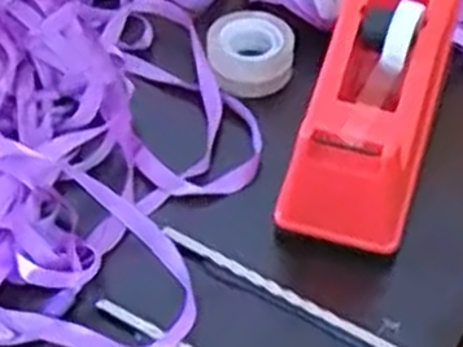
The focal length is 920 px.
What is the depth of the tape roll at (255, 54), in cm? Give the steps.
Edge pixels: (205, 49), (295, 49)
Real span ≈ 5.1 cm
Span in the image = 295 - 205 = 90 px
Depth = focal length · real span / span in the image = 920 · 5.1 / 90 = 52.1 cm
